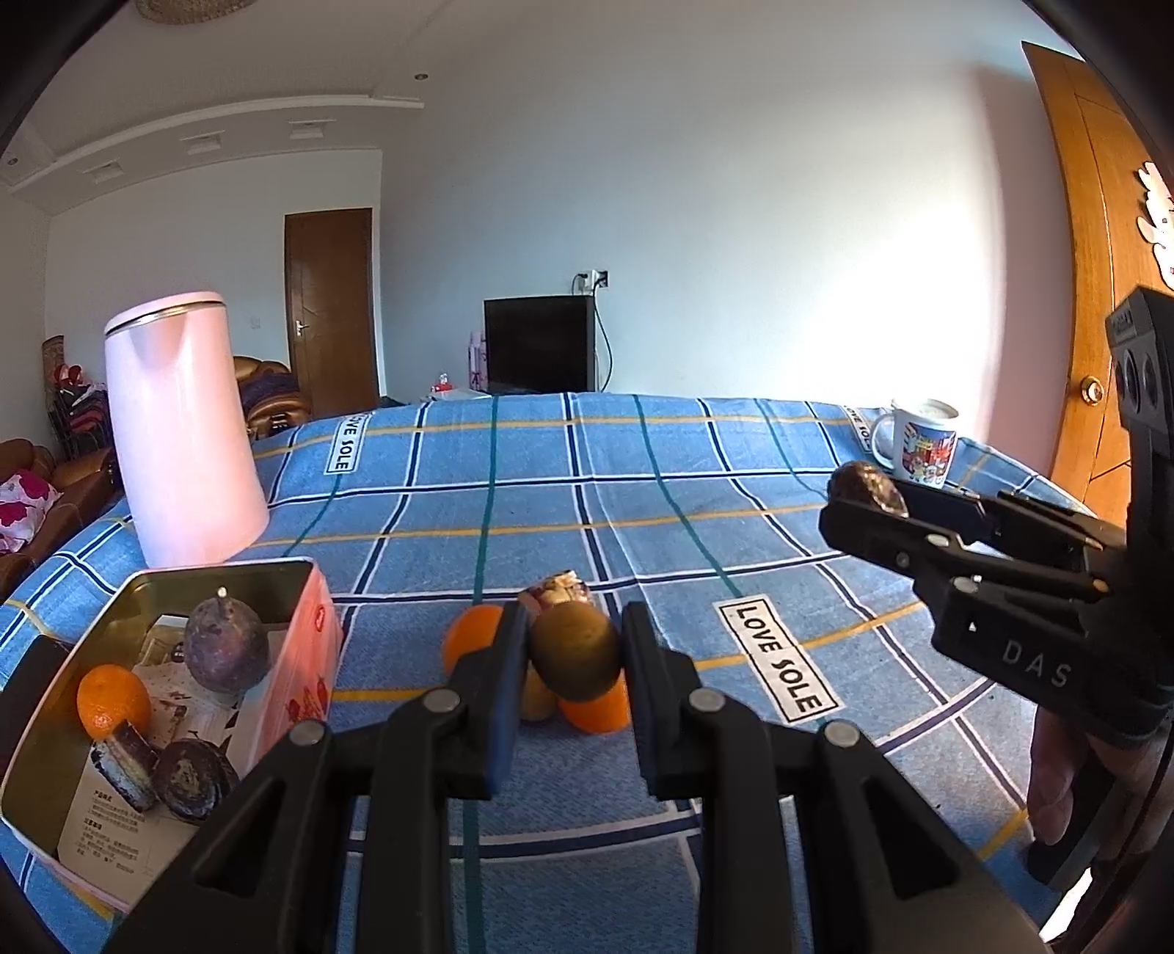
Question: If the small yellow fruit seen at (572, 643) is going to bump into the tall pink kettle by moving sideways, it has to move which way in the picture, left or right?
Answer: left

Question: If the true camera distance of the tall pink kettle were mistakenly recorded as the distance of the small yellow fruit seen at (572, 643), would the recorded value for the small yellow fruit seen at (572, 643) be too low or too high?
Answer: too high

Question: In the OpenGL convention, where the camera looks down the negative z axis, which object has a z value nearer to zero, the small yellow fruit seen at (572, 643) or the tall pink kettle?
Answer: the small yellow fruit

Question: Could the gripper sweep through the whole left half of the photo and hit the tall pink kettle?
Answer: yes

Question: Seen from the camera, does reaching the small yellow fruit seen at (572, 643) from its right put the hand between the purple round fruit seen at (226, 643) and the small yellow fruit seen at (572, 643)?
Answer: no

